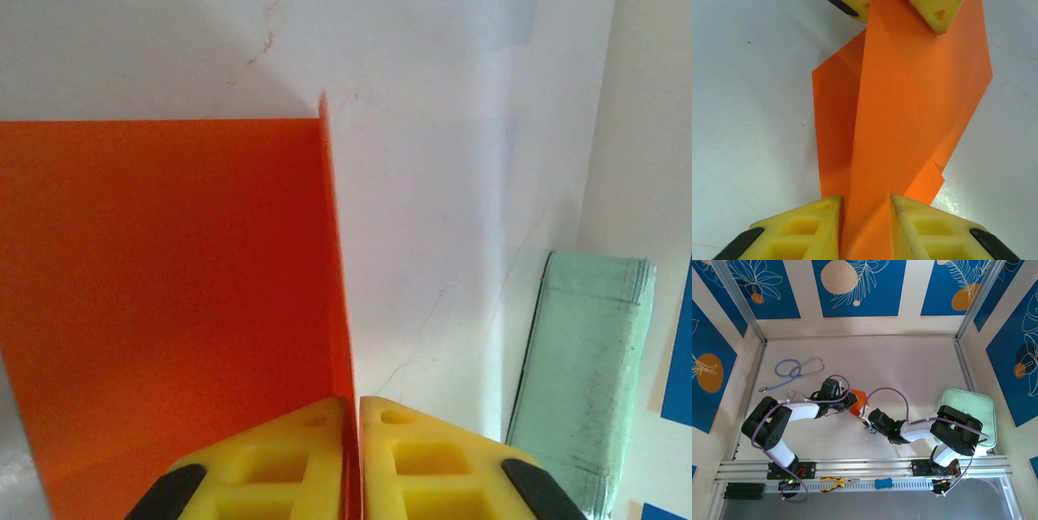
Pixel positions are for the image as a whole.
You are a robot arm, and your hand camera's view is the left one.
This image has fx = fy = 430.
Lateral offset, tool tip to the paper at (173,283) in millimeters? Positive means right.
-45
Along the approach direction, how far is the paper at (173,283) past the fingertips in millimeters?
24
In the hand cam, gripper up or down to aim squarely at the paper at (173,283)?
up
